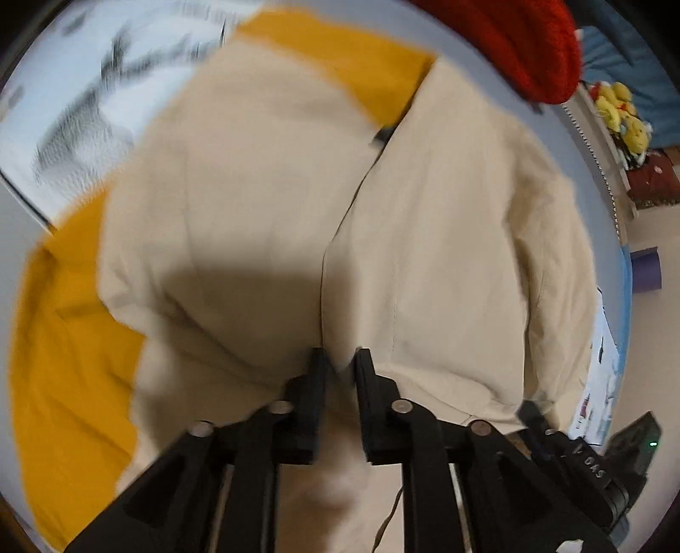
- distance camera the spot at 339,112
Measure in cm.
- Maybe 13.6 cm.
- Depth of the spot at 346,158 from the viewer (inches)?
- Roughly 5.6 in.
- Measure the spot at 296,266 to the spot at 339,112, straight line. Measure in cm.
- Roughly 10.0 cm in a straight line.
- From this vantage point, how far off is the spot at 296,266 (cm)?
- I'd say 13.0 cm.
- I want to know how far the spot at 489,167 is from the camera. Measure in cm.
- Around 16.6 cm.
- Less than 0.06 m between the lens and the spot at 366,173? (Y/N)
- N
